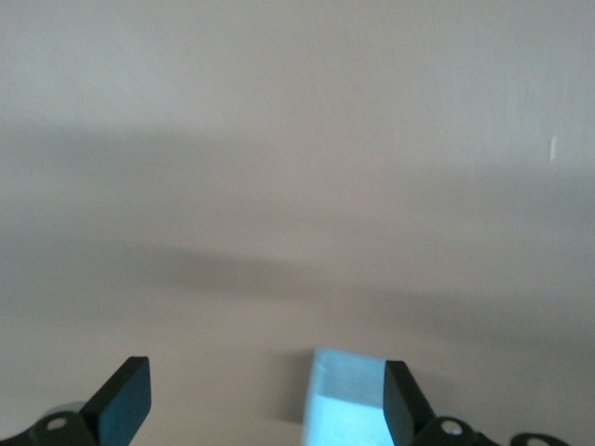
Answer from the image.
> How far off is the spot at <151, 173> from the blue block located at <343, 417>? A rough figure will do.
22 centimeters
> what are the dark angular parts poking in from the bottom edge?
They look like the fingers of the robot's gripper.
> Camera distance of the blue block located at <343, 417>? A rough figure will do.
29 centimeters
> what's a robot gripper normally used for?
It's used to grasp, hold and move objects.
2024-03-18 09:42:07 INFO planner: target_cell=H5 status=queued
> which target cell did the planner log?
The planner logged target cell H5.
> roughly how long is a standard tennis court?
A standard tennis court is about 23.8 metres (78 feet) long.
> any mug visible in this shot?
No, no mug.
